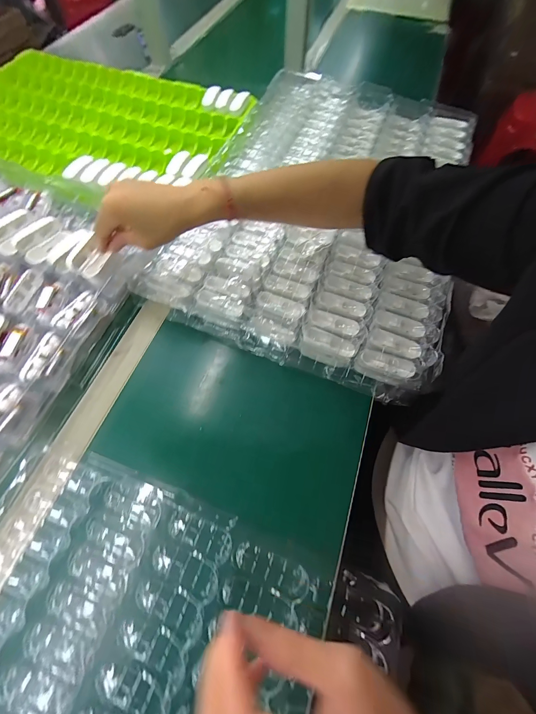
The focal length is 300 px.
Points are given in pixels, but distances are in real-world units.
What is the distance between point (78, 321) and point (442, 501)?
1.619 feet

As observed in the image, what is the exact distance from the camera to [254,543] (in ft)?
0.986

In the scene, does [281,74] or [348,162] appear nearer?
[348,162]

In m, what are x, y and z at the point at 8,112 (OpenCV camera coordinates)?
(-0.515, -0.486, 0.590)

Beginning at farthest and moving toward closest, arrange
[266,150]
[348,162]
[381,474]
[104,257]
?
[266,150] > [381,474] > [104,257] > [348,162]

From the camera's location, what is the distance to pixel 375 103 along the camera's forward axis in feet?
1.966

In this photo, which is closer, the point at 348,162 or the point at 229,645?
the point at 229,645

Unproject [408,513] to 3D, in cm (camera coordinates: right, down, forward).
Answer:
(17.6, 19.6, 37.2)

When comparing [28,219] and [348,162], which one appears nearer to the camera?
[348,162]

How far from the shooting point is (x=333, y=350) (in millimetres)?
365

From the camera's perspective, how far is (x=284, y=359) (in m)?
0.378

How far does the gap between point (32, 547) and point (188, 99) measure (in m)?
0.846

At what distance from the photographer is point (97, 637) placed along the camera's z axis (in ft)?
0.879

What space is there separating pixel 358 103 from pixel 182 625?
33.52 inches

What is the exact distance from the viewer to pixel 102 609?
0.907ft

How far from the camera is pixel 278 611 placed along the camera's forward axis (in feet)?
0.898

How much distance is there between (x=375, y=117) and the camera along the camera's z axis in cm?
55.7

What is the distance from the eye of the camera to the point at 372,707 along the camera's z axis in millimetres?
156

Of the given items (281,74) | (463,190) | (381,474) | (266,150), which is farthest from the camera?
(281,74)

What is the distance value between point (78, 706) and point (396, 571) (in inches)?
13.66

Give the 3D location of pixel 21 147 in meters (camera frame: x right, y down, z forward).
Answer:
(-0.453, -0.385, 0.547)

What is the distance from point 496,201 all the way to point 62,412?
49.2 centimetres

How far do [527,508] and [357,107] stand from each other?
71.5cm
